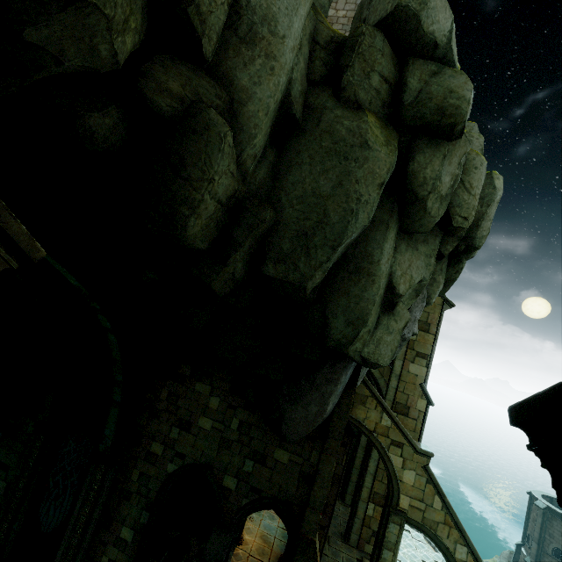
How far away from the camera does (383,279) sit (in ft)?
28.6

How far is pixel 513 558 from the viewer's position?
30.8m

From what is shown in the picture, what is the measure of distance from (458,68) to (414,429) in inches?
706

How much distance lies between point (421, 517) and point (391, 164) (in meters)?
15.2

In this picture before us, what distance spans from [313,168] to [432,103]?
3880 mm

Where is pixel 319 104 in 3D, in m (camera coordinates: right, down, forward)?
(1.03, -4.76, 7.55)

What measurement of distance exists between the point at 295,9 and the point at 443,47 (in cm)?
456

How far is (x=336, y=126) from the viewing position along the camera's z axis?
750 cm

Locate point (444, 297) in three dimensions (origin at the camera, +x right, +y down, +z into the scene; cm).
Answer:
(1060, 105, 1819)

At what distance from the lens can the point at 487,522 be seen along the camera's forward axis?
244ft

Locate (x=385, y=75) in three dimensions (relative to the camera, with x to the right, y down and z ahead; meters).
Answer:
(2.99, -5.84, 8.00)

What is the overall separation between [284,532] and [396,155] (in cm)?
1970

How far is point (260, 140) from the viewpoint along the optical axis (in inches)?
264

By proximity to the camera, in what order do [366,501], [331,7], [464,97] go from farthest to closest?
[366,501], [331,7], [464,97]

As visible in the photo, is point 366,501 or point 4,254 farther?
point 366,501

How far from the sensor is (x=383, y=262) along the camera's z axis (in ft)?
28.3

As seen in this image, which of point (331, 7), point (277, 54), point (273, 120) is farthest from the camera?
point (331, 7)

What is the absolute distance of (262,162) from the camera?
7359 mm

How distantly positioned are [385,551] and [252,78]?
61.0 feet

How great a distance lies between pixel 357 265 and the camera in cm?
859

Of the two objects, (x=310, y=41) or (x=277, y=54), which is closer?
(x=277, y=54)

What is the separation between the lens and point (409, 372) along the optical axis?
1777 cm

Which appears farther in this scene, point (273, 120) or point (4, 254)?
point (273, 120)
